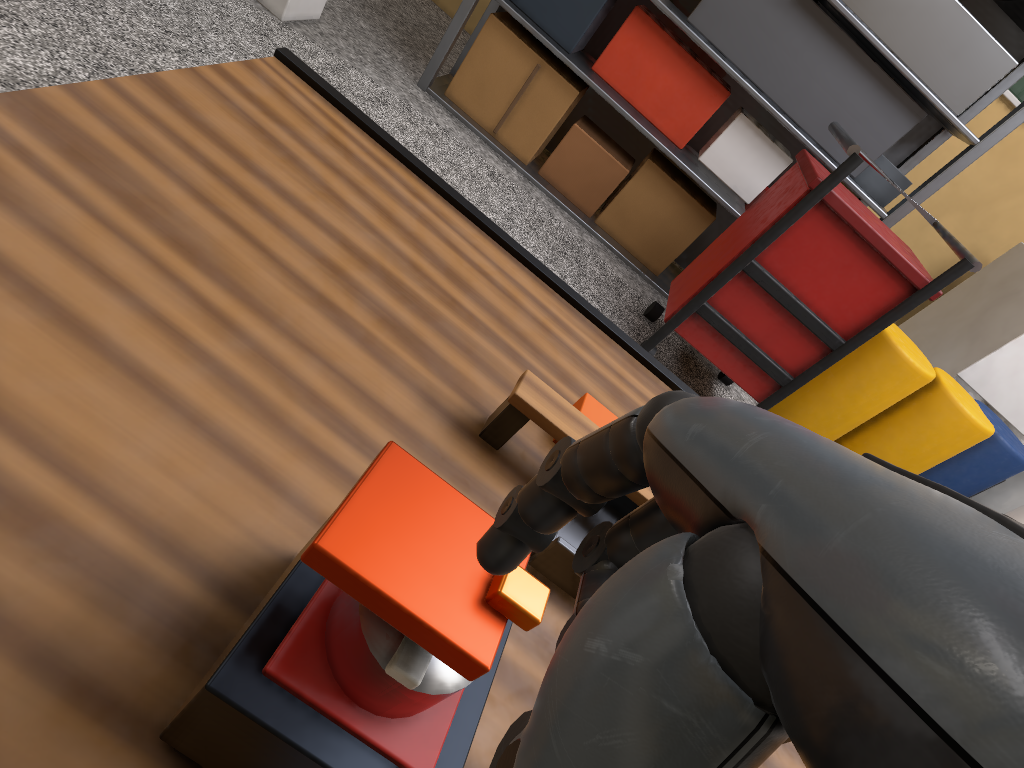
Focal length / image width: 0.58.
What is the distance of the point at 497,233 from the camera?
0.862 meters

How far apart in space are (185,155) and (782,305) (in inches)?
94.43

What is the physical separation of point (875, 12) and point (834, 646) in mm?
3483

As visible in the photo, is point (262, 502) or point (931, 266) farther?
point (931, 266)

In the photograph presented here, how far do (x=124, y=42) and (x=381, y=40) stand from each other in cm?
167.2

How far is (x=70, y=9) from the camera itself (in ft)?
6.520

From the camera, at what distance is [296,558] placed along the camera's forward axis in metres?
0.376

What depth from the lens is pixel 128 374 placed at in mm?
426

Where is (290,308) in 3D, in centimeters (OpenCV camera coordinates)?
(-20.3, -6.9, 55.5)

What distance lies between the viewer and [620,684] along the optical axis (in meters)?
0.081

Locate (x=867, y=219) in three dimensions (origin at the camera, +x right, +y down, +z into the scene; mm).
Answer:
(1365, -632, 2322)

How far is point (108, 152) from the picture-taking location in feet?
1.775

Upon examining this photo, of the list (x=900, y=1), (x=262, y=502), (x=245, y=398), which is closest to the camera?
(x=262, y=502)

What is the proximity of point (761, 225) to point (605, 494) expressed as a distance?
260.1 centimetres

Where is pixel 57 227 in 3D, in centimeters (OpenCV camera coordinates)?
(-34.9, -12.0, 46.4)

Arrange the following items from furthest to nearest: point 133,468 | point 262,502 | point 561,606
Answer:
point 561,606, point 262,502, point 133,468

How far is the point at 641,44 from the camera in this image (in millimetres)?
2996

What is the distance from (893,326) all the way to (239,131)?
3299 mm

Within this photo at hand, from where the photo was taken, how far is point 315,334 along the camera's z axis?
0.554m

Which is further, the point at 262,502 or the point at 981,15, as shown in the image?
the point at 981,15

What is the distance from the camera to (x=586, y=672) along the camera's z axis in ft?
0.281

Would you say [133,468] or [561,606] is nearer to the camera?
[133,468]

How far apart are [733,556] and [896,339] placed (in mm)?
3373
